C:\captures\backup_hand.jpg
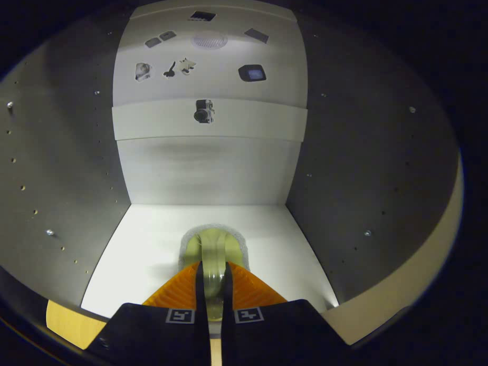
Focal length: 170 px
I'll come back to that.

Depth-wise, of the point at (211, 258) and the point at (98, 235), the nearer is the point at (211, 258).
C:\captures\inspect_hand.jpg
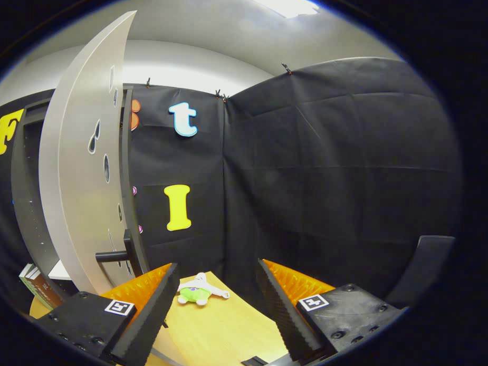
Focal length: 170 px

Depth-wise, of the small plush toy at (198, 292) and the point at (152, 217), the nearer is the small plush toy at (198, 292).
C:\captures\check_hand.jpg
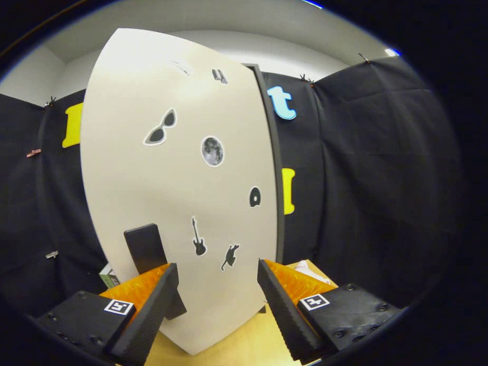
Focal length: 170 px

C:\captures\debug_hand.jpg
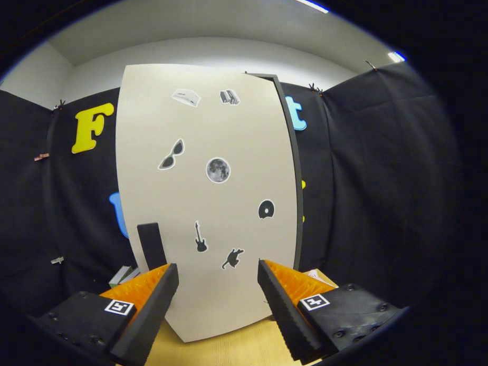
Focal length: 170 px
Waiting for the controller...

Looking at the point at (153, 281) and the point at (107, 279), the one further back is the point at (107, 279).
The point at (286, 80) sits 1104 millimetres from the camera.
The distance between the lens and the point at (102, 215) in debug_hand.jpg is 680 millimetres.
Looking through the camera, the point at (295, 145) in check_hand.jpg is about 1079 millimetres away.
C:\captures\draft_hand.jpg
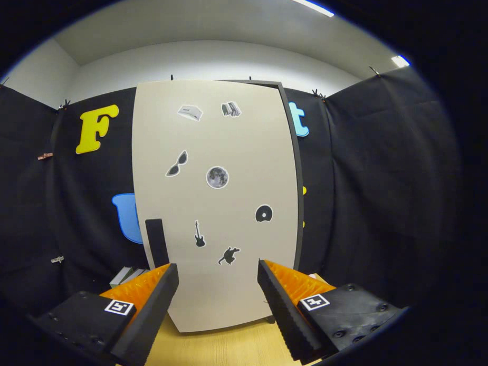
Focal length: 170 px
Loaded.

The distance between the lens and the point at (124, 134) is 729 millimetres.
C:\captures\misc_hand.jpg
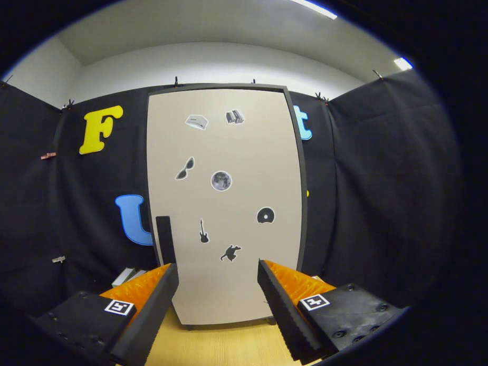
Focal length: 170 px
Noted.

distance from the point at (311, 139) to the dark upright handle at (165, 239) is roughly 1124 millimetres
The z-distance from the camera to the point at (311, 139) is 1113 millimetres.
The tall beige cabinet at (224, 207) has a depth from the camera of 365 millimetres.
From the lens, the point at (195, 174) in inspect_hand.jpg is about 1114 millimetres away.
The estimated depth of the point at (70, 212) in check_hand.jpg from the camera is 576 millimetres.
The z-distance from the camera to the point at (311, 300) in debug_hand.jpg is 68 millimetres.
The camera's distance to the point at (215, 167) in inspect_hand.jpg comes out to 1221 millimetres.
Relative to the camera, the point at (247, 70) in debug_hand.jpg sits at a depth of 997 millimetres.
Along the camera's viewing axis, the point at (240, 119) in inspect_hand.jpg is 1168 millimetres out.
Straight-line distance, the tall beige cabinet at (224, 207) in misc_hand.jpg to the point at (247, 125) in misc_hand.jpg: 220 millimetres.
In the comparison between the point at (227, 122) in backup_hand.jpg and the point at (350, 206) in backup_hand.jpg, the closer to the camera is the point at (350, 206) in backup_hand.jpg.
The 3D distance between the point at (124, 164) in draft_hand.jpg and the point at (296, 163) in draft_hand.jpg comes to 807 millimetres.
